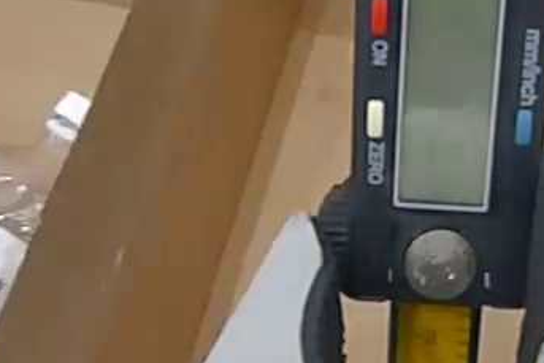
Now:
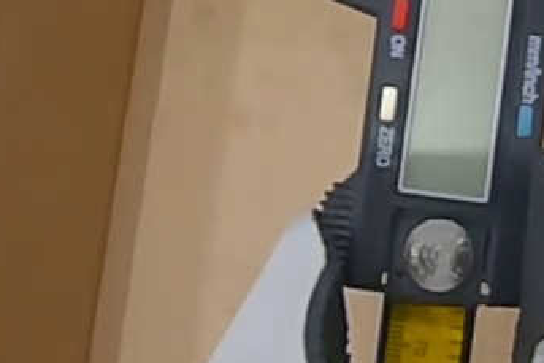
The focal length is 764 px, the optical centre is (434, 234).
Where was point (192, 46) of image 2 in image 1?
[313, 114]
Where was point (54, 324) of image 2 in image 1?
[182, 300]
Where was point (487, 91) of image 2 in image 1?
moved
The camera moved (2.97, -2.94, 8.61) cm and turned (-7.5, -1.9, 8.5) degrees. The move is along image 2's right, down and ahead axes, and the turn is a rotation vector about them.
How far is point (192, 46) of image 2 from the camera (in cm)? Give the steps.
In image 1: (313, 114)
Lens distortion: small
Without the rotation = (313, 114) rotated by (7.5, 1.9, -8.5) degrees = (311, 28)
Disparity in x = 311 - 192 = 119 px
Pixels from centre = 311 - 434 = -123 px
Depth = (focal length * move right - pixels from centre * move ahead) / disparity = (764 * 2.97 - (-123) * 8.61) / 119 = (2269.08 - (-1059.03)) / 119 = 3328.11 / 119 = 28.0 cm
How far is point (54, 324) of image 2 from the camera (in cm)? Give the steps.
In image 1: (182, 300)
Lens distortion: too large to triangulate
Depth by eye ~ 25.0 cm
